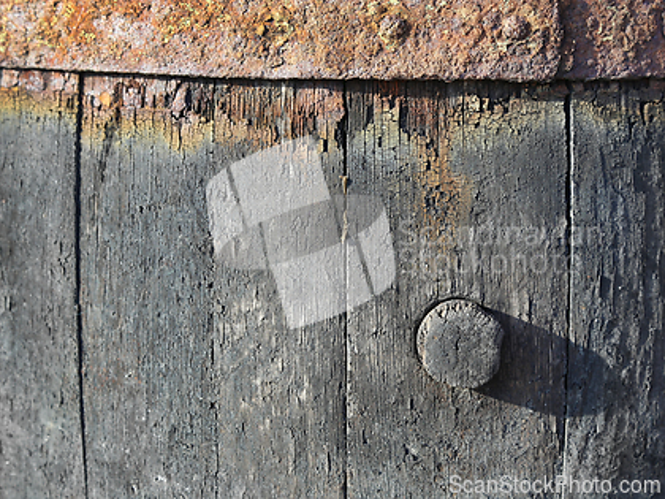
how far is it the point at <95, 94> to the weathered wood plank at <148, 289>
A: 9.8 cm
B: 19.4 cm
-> A
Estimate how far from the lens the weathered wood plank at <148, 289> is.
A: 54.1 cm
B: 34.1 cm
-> B
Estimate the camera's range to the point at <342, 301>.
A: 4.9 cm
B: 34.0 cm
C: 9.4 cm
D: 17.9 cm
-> B
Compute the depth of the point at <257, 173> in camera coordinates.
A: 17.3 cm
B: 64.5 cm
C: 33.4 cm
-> C
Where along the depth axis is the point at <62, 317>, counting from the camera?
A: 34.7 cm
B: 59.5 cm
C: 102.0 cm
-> A
